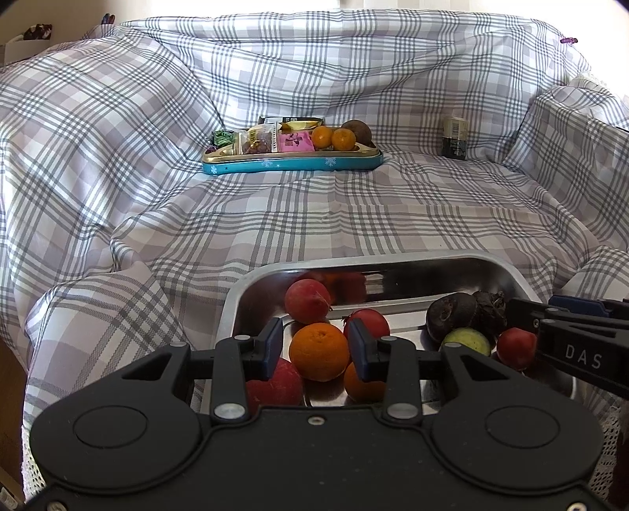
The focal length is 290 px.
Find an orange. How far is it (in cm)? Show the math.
Location: (319, 352)
Edges: (313, 323), (324, 382)
Apparent size = √((324 - 313)² + (382 - 323)²) = 60 px
True size ≈ 3.9 cm
Distance = focal length × true size / apparent size = 290 × 3.9 / 60 = 18.9 cm
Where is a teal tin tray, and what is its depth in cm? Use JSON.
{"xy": [291, 165], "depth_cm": 43.2}
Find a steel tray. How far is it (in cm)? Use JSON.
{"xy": [236, 299], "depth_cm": 21.7}
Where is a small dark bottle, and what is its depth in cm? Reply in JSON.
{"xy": [455, 138], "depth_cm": 52.9}
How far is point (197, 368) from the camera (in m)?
0.089
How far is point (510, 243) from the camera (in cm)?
28.8
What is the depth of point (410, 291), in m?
0.246
